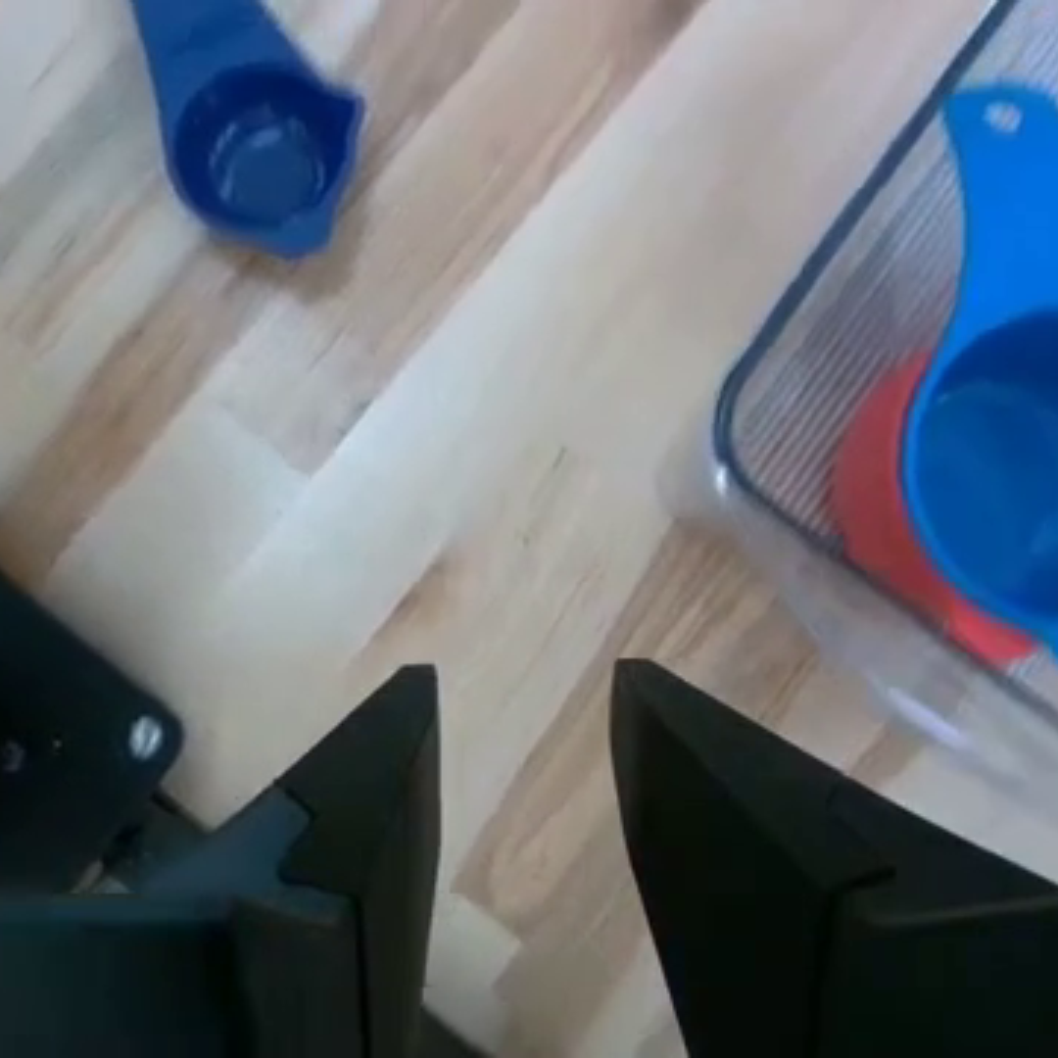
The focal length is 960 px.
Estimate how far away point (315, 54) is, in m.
0.293
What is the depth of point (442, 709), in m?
0.280
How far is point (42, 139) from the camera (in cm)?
29.1
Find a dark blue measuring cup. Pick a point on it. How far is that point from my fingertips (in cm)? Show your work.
Where the fingertips would meet: at (523, 705), depth ~ 11.0 cm
Dark blue measuring cup: at (260, 127), depth ~ 28.3 cm
Ahead = object depth - fingertip depth = 28.3 - 11.0 = 17.3 cm
Right of the fingertips ~ -6.2 cm
Down from the fingertips ~ -14.2 cm
Distance = sqrt(ahead**2 + right**2 + down**2) = sqrt(17.3**2 + (-6.2)**2 + (-14.2)**2) = 23.2 cm
